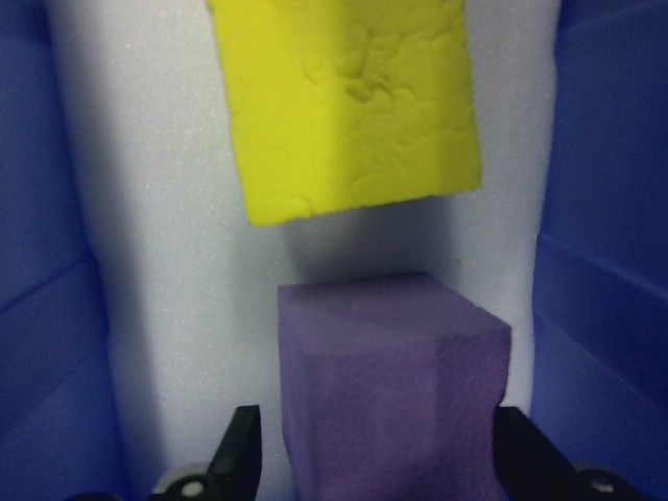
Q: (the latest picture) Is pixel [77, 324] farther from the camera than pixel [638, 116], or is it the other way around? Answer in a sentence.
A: I'd go with pixel [77, 324].
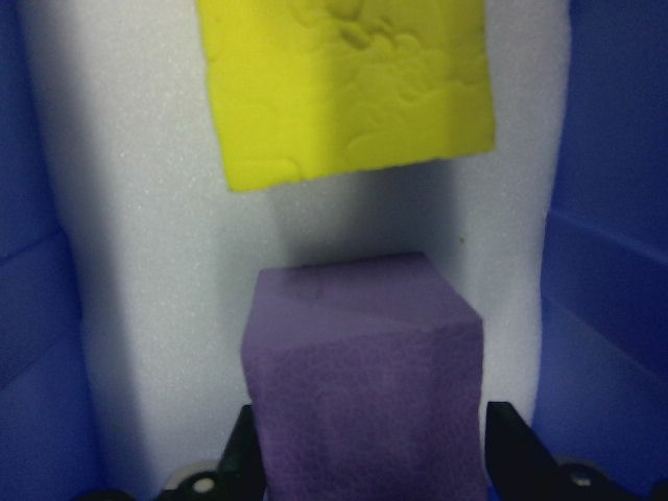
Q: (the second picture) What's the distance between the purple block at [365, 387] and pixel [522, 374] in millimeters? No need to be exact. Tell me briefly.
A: Best guess: 105 mm.
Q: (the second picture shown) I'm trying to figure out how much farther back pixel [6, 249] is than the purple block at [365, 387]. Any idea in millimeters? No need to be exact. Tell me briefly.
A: 25 mm.
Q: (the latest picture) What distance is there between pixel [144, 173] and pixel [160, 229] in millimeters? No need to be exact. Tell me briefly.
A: Roughly 22 mm in a straight line.
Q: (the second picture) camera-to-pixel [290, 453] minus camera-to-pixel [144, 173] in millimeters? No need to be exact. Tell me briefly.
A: Close to -47 mm.
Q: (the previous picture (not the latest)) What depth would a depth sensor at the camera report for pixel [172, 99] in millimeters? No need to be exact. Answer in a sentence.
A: I'd estimate 177 mm.
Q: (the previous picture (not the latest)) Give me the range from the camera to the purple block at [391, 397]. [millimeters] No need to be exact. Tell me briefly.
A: Around 138 mm.
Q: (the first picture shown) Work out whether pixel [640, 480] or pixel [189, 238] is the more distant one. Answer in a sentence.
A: It's pixel [189, 238].
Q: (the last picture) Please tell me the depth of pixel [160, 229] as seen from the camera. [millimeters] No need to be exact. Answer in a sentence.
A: It's about 180 mm away.
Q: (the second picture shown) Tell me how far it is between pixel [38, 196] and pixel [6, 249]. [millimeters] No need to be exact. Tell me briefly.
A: Roughly 25 mm in a straight line.
